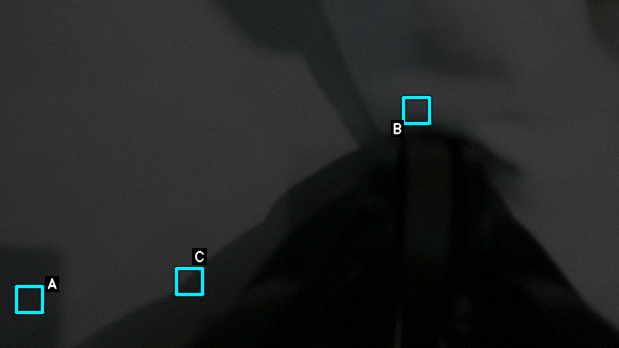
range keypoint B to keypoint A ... 7.6 centimetres
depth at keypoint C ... 11.2 centimetres
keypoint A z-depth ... 10.4 centimetres
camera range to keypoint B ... 10.7 centimetres
